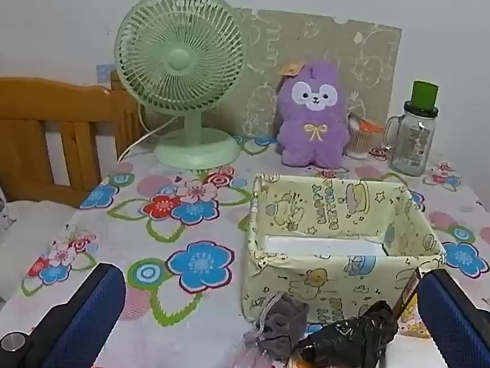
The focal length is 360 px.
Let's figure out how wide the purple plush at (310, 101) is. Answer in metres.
0.128

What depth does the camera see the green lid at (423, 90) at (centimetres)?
63.0

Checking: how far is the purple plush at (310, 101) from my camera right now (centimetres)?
67.9

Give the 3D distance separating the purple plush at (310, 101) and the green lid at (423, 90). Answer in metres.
0.221

